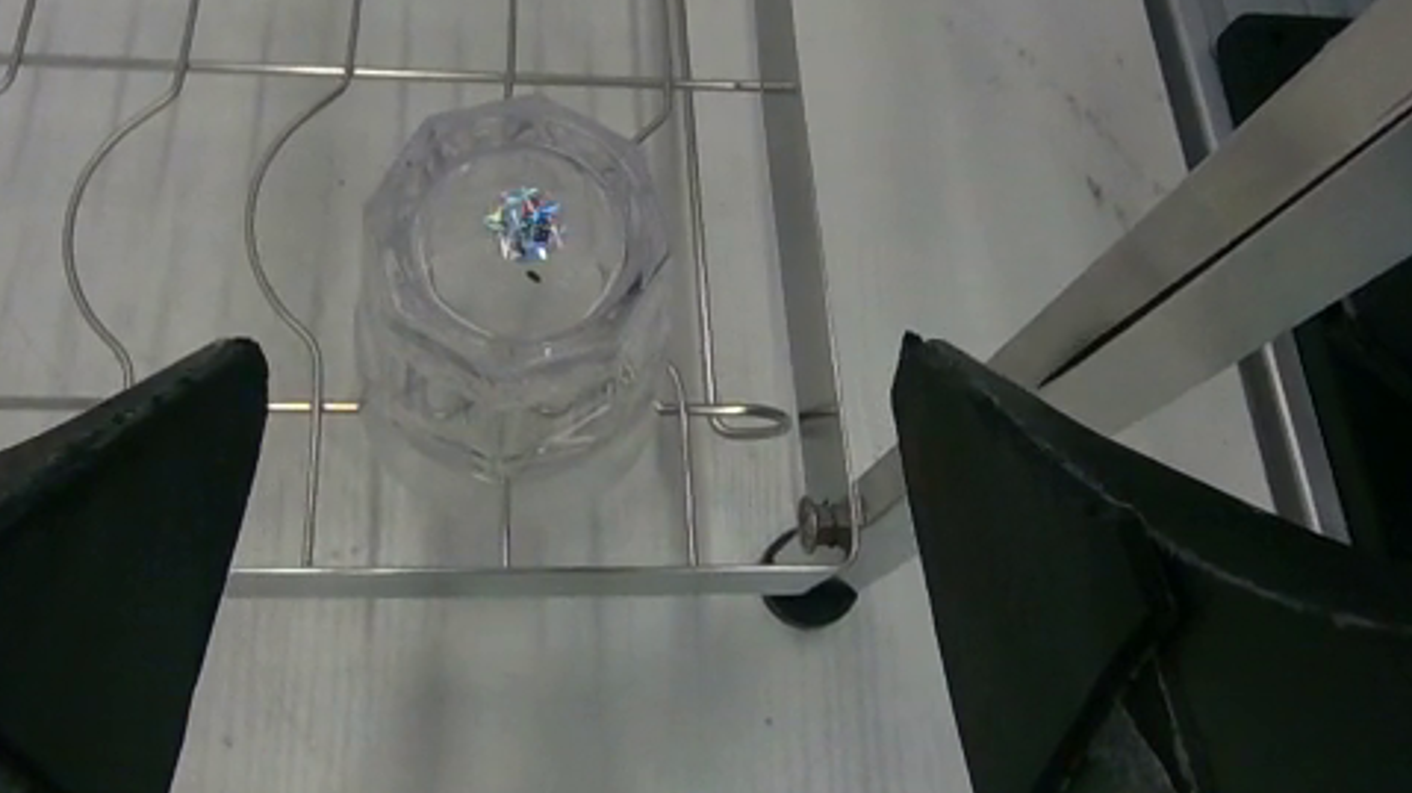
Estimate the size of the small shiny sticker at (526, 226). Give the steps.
Real size ≈ 1.2 cm
Edge pixels: (487, 226), (561, 226)
Size in pixels = 561 − 487 = 74 px
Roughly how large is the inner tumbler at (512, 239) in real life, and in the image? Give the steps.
Real size ≈ 6.5 cm
Edge pixels: (512, 101), (512, 476)
Size in pixels = 476 − 101 = 375 px
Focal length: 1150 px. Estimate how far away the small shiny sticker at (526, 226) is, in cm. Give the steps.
Distance from the camera = focal length × real size ÷ size in pixels = 1150 × 1.2 ÷ 74 = 18.6 cm
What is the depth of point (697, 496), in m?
0.287
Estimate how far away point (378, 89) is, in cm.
32.8
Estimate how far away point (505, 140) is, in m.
0.185
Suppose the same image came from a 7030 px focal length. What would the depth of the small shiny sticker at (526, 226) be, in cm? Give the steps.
Distance from the camera = focal length × real size ÷ size in pixels = 7030 × 1.2 ÷ 74 = 114.0 cm
